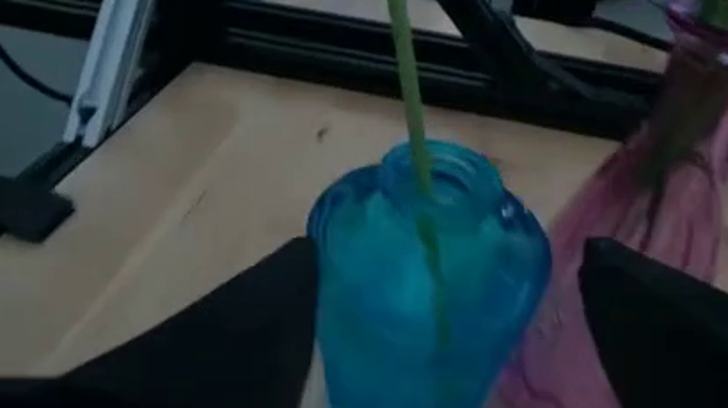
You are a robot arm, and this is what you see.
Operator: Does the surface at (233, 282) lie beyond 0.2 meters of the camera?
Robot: No
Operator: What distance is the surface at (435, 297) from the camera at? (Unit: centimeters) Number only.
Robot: 14.9
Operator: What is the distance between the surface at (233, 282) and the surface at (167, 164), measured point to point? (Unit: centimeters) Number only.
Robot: 23.6
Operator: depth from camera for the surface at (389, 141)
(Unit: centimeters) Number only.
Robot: 33.6
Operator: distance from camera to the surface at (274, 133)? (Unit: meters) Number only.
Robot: 0.332
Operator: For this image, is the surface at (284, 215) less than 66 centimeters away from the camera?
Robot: Yes
